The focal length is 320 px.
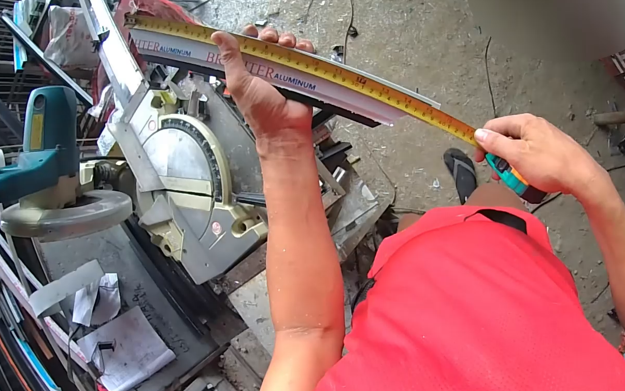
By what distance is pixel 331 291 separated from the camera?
1.129 ft

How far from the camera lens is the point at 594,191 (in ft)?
0.637

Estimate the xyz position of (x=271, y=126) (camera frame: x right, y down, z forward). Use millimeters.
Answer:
(-43, -71, 319)

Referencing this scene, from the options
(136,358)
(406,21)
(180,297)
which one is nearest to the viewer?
(136,358)

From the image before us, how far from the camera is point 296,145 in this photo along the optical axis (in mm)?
333

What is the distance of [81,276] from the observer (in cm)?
56.9

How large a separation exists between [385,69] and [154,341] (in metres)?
1.287

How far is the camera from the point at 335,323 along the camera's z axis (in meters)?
0.348

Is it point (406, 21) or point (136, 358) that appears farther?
point (406, 21)

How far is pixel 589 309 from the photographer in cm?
105.4

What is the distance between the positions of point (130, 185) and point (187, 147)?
0.672ft

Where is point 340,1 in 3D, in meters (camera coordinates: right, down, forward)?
(0.111, -0.914, 1.284)

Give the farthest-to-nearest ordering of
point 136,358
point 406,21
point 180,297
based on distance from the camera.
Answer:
point 406,21, point 180,297, point 136,358

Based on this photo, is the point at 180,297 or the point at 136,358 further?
the point at 180,297

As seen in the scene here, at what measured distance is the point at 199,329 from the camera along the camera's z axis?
733mm

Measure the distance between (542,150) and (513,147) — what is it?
29 mm

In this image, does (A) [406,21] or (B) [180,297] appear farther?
(A) [406,21]

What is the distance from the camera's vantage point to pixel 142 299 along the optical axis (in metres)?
0.712

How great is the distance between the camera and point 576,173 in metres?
0.206

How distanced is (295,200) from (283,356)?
0.537 ft

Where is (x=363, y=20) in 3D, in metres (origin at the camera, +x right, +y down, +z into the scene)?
(0.210, -0.789, 1.257)

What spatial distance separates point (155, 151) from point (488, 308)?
720mm

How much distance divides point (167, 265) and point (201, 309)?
14.5 cm
